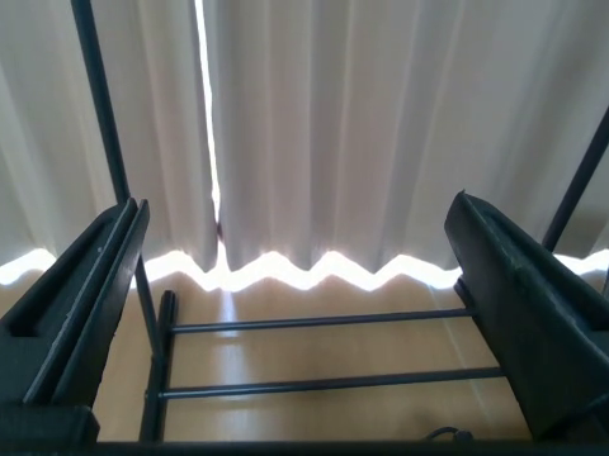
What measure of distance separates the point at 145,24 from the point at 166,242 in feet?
1.732

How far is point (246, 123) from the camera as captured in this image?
0.863 meters

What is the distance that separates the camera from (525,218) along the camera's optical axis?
1041 millimetres

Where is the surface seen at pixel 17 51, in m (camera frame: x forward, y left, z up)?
(0.732, 0.549, 0.339)

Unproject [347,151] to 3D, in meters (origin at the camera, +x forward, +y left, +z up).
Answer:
(0.923, -0.090, 0.170)

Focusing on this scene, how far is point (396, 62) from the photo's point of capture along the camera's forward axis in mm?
791

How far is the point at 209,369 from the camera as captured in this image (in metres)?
0.862

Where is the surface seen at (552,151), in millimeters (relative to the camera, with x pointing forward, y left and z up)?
(933, -527, 165)

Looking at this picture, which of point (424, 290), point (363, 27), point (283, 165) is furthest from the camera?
point (424, 290)

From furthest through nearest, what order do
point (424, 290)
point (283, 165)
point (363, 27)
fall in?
point (424, 290) > point (283, 165) > point (363, 27)

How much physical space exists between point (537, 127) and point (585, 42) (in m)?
0.166

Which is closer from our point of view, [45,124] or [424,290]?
[45,124]

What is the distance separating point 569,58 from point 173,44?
74.2cm

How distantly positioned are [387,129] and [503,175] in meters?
0.300

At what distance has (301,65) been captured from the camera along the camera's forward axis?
78.1 cm

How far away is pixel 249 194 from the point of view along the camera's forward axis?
0.965 m

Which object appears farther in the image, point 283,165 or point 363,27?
point 283,165

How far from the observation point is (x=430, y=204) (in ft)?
3.324

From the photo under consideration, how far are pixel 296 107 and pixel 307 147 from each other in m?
0.089

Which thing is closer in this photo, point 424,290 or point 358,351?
point 358,351

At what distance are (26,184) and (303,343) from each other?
75.6 cm

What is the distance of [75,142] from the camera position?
86.5 centimetres

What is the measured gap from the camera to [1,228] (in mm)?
990
